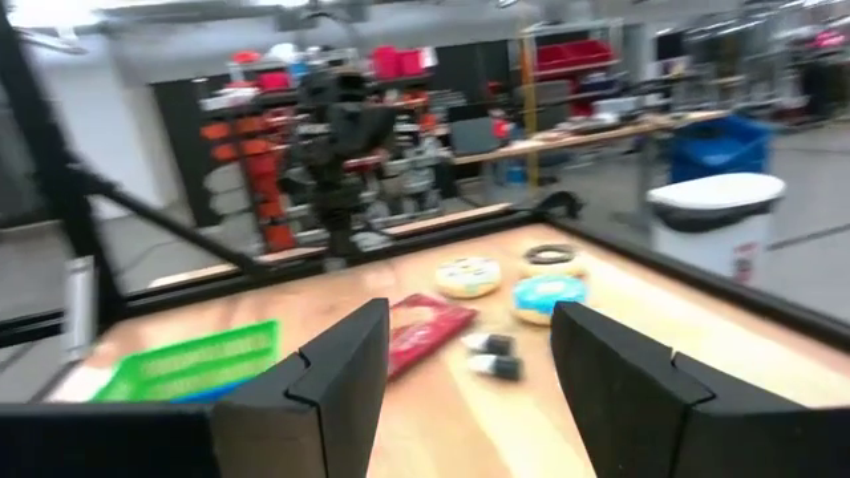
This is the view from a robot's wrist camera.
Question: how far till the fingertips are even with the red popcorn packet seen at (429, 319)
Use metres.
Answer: 0.332

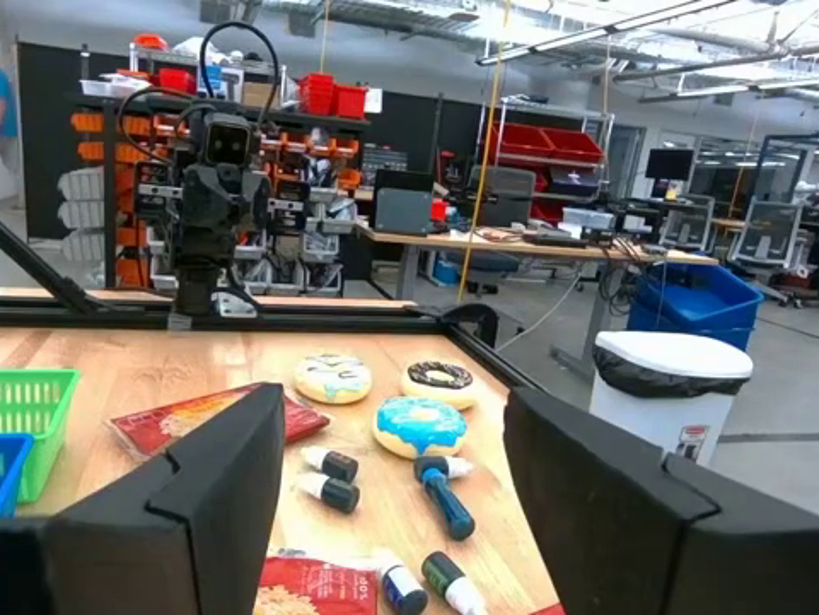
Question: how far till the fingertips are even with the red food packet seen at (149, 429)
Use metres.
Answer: 0.295

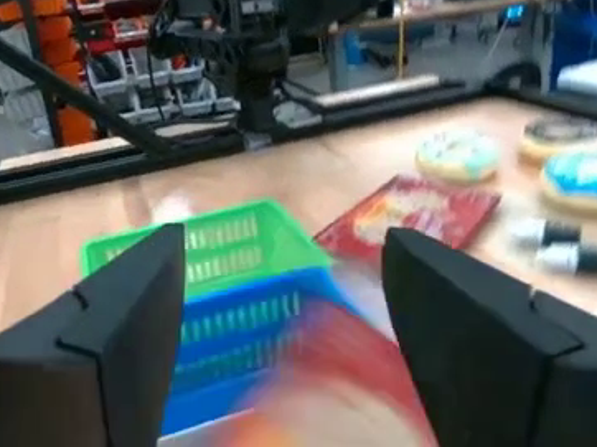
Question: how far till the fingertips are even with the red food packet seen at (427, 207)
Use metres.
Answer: 0.332

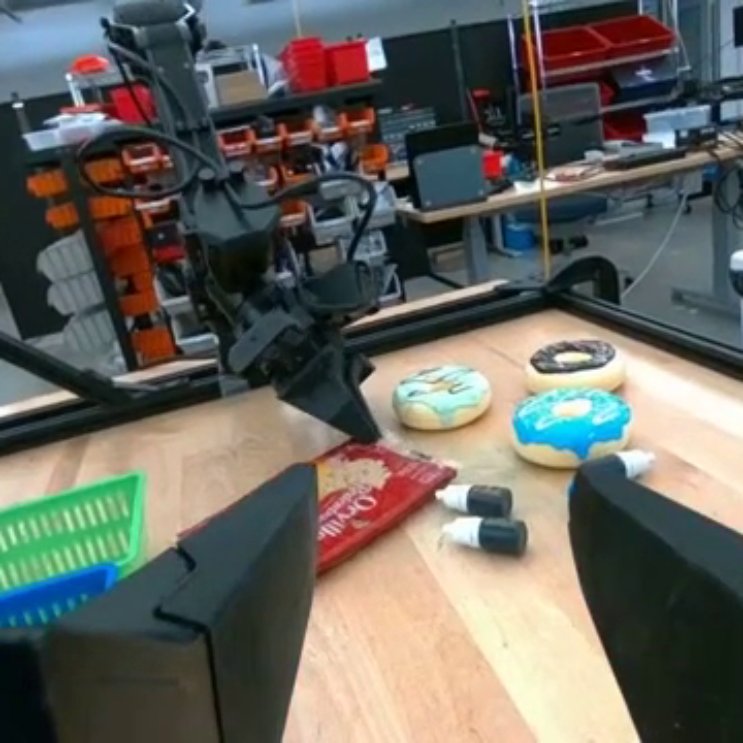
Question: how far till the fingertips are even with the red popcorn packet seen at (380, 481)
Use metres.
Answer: 0.310

